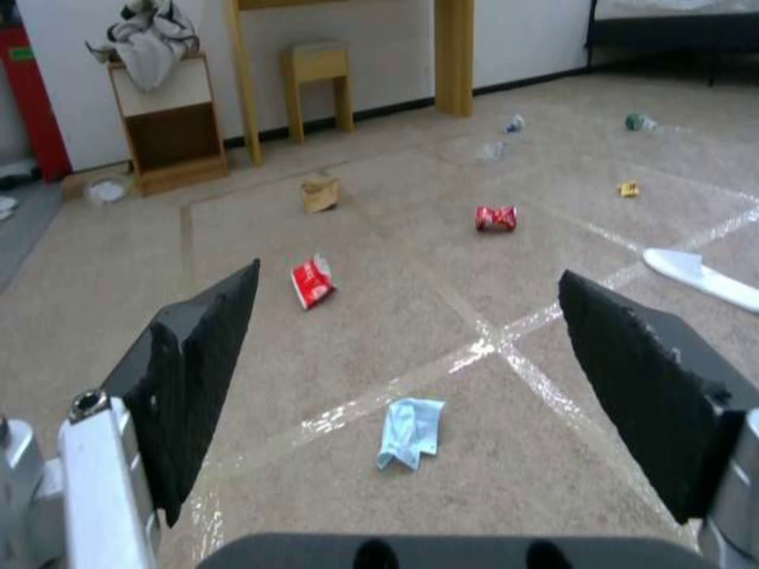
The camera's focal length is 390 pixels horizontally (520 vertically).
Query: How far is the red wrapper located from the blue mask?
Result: Around 47.4 cm, point to point.
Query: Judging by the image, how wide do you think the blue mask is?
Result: I'd estimate 9.6 cm.
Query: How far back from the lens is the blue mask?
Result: The depth is 65.9 cm.
